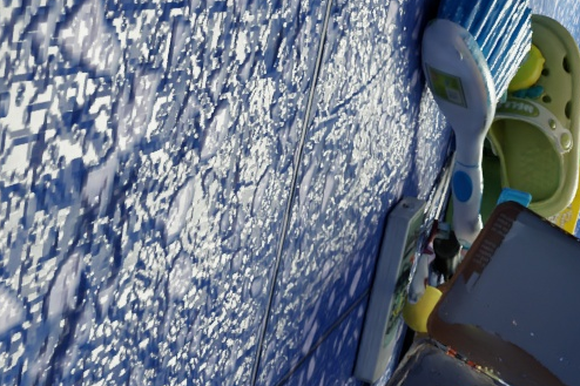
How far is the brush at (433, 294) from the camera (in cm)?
99.7
